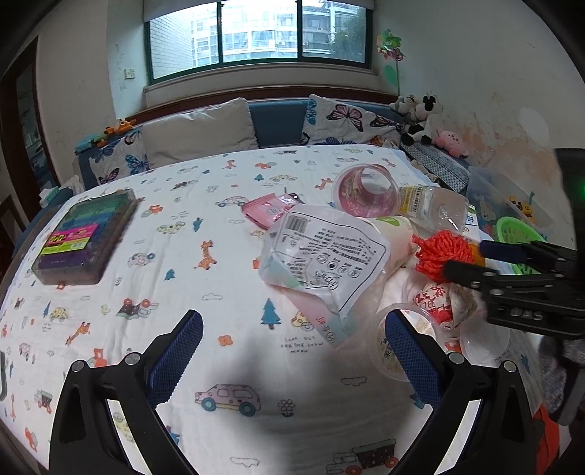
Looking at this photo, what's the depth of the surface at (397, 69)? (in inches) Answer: Depth: 43.2 in.
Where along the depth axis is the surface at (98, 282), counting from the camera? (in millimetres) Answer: The depth is 234 mm.
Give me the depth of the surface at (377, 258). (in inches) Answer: 6.4 in, roughly.
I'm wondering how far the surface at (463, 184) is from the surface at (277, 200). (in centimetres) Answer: Around 99.9 cm, point to point.
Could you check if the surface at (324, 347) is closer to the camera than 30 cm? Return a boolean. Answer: true
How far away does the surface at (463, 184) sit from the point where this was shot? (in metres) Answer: That's 0.804 m.
